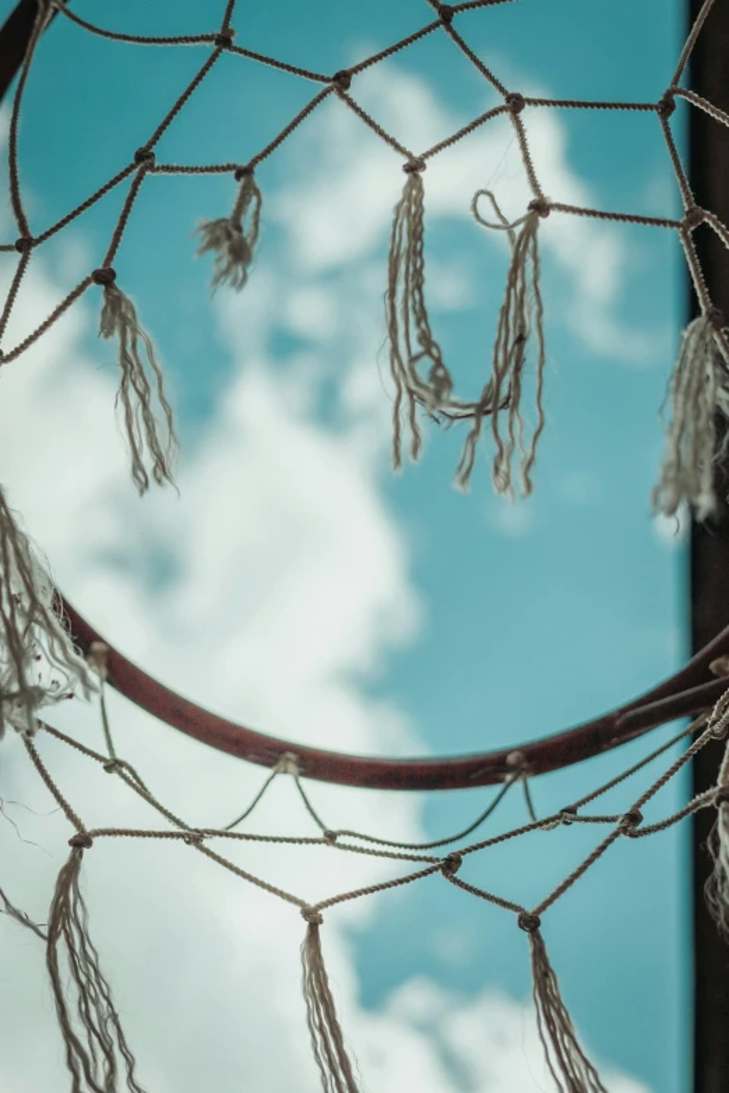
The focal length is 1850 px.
From where the picture was taken, the net tassel near x=411, y=320 is about 74.8 cm away.
The true length of the net tassel near x=411, y=320, not its pixel size, is 12.0 cm.
